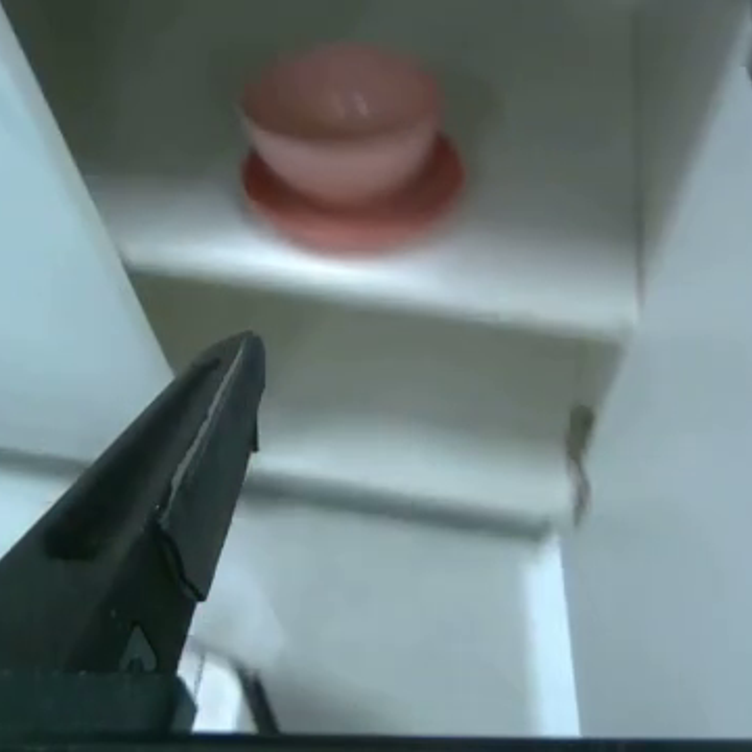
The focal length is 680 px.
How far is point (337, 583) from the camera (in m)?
0.768
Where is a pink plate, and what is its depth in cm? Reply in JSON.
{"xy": [364, 230], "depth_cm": 50.4}
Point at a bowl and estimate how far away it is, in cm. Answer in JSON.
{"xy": [341, 107], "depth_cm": 54.9}
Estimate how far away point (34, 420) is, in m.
0.681
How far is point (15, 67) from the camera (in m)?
0.382
